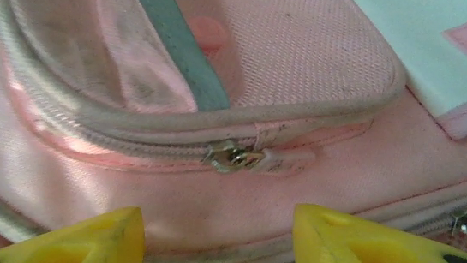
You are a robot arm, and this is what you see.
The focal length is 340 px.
how far do the fingers have to go forward to get to the metal zip slider at x=227, y=157
(Unit: inches)
0.4
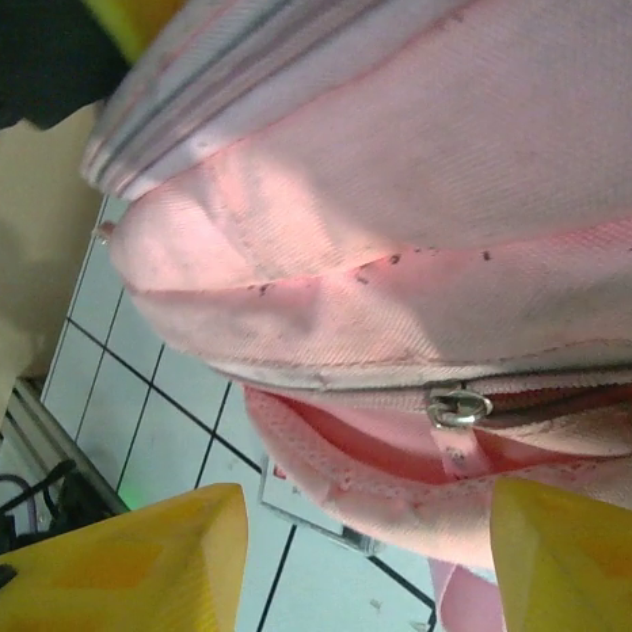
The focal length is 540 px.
how far do the fingers have to go forward to get to the pink strap at x=467, y=598
(Unit: inches)
3.1
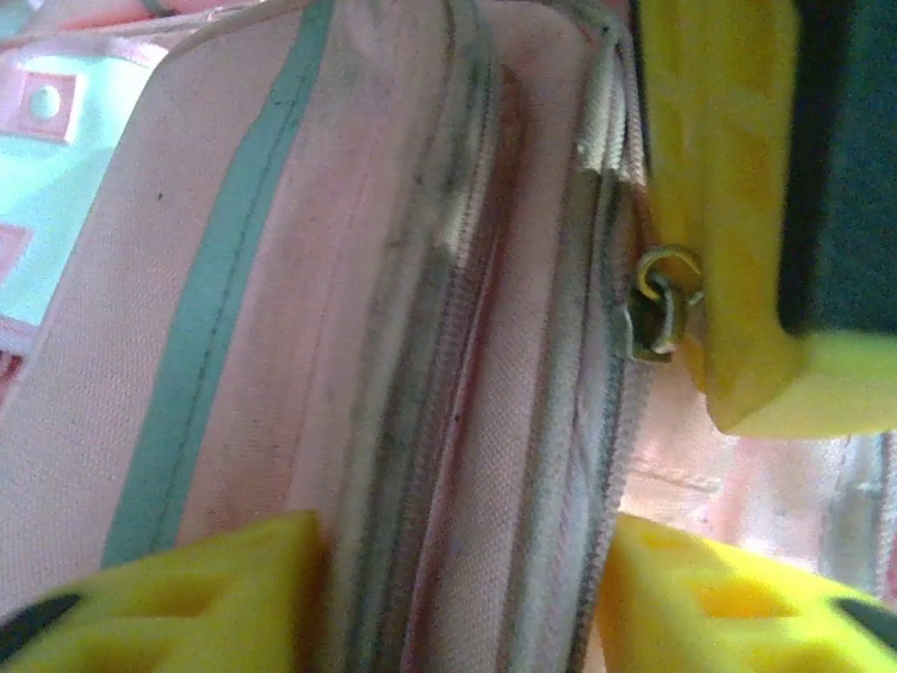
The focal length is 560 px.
how far do the fingers have to go forward to get to the pink strap buckle at x=35, y=98
(Unit: inches)
5.6
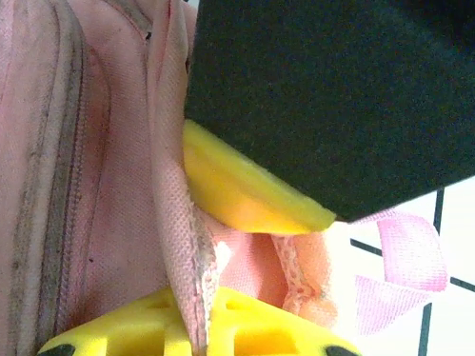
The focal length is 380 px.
how far do the fingers have to go forward to get to the pink strap at x=414, y=265
(Unit: inches)
3.1
